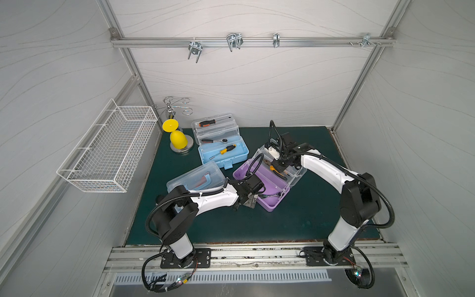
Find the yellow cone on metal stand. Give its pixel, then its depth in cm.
(180, 142), 96.8 cm
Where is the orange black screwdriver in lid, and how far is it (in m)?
(203, 124), 1.059 m
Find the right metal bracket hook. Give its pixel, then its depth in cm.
(366, 39), 78.5 cm
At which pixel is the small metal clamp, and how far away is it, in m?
(276, 40), 0.805 m
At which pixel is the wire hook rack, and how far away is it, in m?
(171, 107), 0.920 m
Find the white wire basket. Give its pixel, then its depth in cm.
(108, 156), 69.8 cm
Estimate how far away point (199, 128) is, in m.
1.049
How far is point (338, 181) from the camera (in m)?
0.512
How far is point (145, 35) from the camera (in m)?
0.815
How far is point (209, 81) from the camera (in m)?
0.989
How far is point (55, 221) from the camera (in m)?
0.550
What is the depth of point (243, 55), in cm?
88.3
